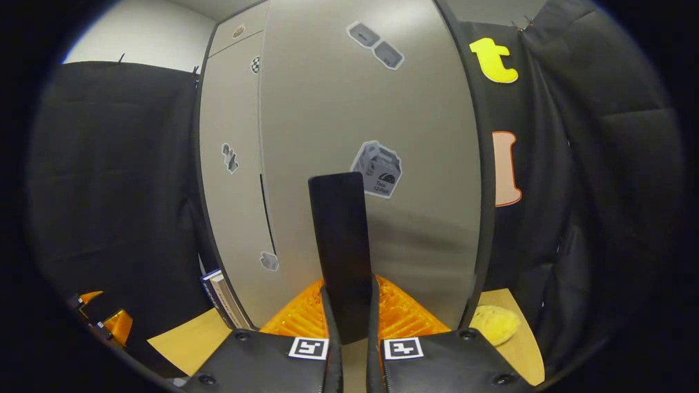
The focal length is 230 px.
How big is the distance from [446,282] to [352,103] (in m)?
0.183

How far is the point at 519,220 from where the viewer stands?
1.554 ft

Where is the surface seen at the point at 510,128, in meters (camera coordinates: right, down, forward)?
(0.406, -0.189, 0.423)

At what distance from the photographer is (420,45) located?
12.9cm

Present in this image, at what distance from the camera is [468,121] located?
0.464 ft

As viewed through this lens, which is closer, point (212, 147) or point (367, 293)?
point (367, 293)

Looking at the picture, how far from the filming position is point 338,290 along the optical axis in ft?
0.433

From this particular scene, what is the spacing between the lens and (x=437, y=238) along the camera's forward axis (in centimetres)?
15.4

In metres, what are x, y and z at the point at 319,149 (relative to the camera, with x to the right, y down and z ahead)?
(-0.021, -0.038, 0.152)

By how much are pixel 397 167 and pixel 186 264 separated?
25.01 inches

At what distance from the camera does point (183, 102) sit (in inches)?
17.85

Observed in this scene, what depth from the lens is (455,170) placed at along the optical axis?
147 millimetres

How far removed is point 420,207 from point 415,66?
0.123 m

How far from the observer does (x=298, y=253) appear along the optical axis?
6.44 inches

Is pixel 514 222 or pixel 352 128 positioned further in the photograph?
pixel 514 222

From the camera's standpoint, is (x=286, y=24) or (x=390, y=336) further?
(x=286, y=24)

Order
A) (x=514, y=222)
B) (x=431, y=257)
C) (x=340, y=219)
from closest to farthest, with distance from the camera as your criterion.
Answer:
(x=340, y=219) → (x=431, y=257) → (x=514, y=222)

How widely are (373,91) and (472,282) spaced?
0.200 m

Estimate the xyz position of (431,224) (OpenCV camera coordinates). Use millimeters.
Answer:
(59, 24, 152)

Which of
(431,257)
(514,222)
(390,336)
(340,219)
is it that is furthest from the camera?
(514,222)

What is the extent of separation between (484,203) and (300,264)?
15.3 cm

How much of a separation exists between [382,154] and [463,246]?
0.105m

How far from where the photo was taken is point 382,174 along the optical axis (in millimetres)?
151
